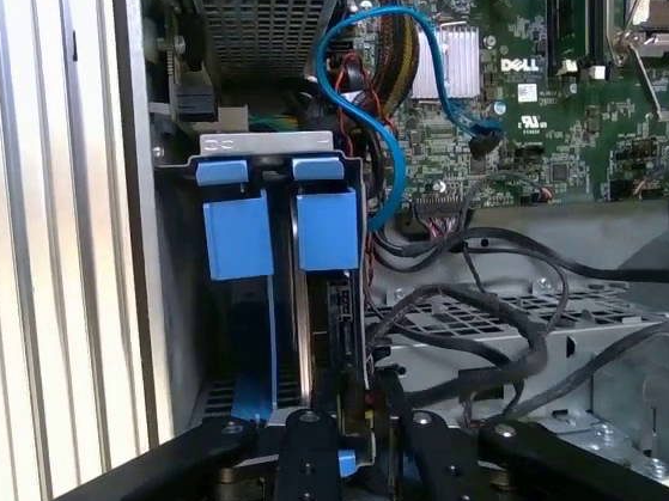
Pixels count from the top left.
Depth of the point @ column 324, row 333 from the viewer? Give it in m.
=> Approximately 0.170 m.
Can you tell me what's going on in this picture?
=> A black robotic gripper is reaching into an open computer case with a drive bay, a tangle of cables and a green circuit board.
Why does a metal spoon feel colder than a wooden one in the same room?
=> Metal conducts heat away from your hand faster than wood does.
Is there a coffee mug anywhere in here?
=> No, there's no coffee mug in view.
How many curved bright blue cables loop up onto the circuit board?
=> Just one.
